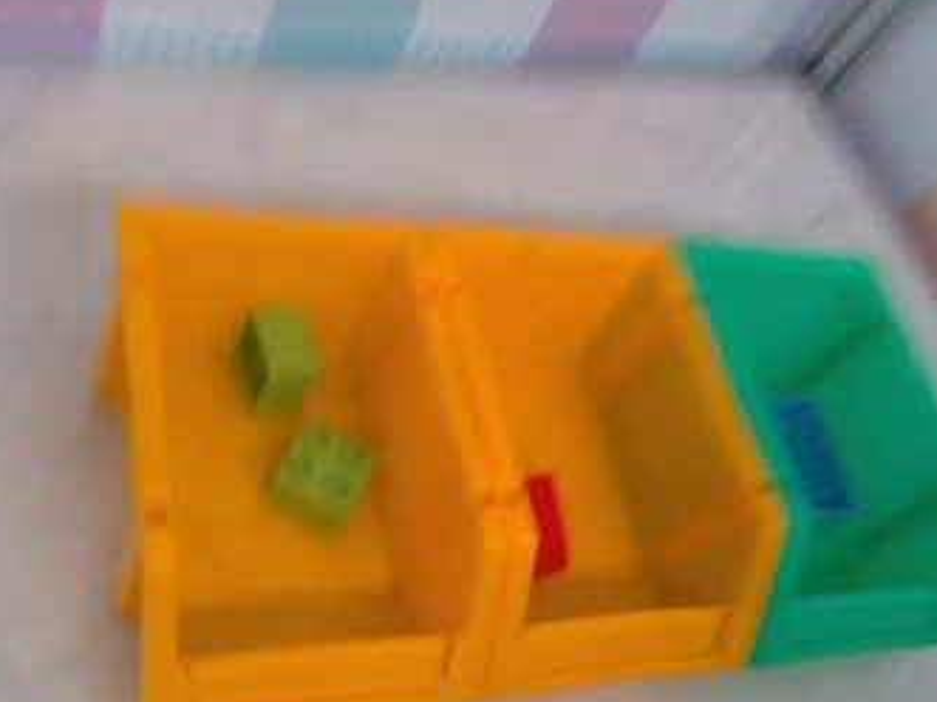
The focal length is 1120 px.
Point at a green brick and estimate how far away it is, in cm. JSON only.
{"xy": [321, 476], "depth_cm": 42.9}
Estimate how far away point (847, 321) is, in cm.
54.1
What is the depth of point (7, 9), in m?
0.516
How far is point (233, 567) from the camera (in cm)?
41.6
